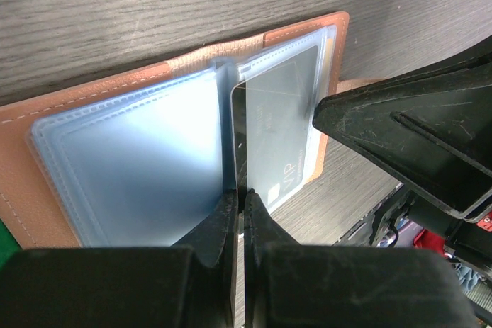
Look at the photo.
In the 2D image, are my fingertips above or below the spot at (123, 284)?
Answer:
Above.
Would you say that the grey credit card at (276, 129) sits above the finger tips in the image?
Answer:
Yes.
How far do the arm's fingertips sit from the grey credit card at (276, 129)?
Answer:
Approximately 37 mm.
